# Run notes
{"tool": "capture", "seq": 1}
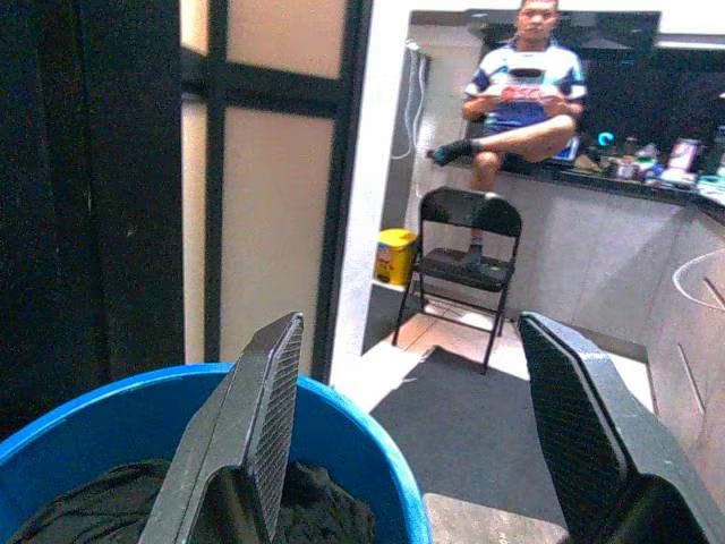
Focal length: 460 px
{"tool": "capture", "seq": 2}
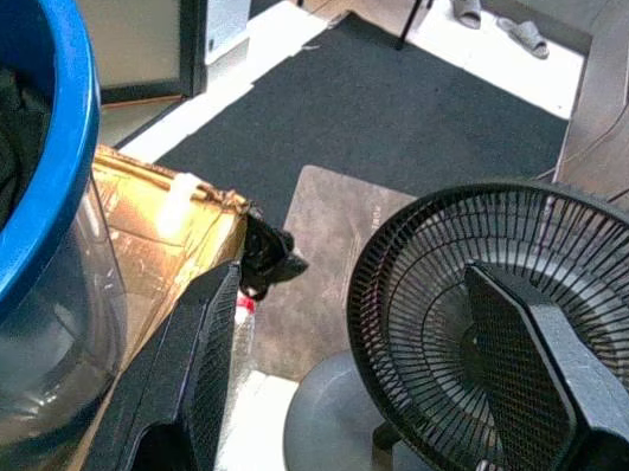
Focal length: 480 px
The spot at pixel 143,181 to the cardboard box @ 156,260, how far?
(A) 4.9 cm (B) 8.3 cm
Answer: (B) 8.3 cm
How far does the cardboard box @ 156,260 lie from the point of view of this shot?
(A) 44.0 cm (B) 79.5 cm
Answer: (A) 44.0 cm
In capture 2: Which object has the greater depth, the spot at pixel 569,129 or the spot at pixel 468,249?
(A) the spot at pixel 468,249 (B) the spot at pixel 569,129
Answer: (B) the spot at pixel 569,129
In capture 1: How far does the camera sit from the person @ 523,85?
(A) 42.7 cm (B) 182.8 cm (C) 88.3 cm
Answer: (B) 182.8 cm
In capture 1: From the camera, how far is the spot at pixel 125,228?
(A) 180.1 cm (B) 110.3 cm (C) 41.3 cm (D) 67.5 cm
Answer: (C) 41.3 cm
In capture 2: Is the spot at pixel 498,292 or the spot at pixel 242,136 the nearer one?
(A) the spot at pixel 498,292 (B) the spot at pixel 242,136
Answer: (A) the spot at pixel 498,292
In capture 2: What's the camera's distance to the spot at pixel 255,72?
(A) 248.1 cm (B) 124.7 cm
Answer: (B) 124.7 cm
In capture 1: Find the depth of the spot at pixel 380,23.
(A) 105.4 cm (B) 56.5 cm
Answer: (A) 105.4 cm
